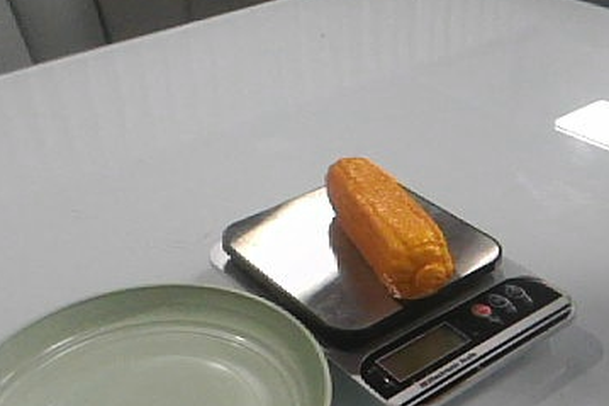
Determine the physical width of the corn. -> 4.3 cm
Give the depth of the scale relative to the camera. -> 46.2 cm
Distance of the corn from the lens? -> 46.2 cm
